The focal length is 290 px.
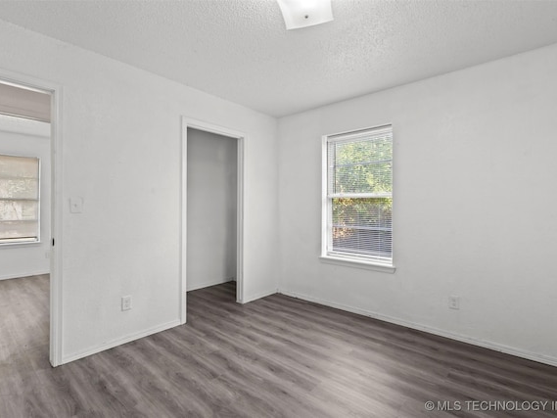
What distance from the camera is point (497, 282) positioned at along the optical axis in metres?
2.53

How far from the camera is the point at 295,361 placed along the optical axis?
7.93 feet

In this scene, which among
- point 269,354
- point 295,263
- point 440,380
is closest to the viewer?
point 440,380

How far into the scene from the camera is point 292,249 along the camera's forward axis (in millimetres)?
4202

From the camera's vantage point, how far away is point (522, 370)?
221 centimetres

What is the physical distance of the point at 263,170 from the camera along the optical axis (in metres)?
4.18

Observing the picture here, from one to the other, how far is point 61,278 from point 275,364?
1871 mm

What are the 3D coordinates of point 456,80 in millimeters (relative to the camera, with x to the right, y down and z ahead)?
(1721, -1237, 2752)

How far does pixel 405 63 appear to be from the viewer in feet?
8.61

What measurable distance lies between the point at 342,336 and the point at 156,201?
2.32m

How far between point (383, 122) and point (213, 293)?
10.7ft

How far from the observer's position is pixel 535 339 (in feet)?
7.71

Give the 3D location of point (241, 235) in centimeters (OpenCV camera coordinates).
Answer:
(-49, 35, 394)

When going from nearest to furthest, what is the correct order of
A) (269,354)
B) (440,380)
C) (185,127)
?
(440,380) < (269,354) < (185,127)

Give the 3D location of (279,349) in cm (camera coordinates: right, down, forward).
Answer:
(1, 126, 262)

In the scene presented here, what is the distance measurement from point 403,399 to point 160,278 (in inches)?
95.7

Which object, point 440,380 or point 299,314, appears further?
point 299,314

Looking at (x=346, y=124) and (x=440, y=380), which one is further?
(x=346, y=124)

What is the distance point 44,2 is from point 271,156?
278 centimetres

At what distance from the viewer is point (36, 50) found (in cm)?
233

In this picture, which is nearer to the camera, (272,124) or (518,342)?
(518,342)

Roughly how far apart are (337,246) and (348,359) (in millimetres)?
1610

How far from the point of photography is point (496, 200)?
2.54 meters
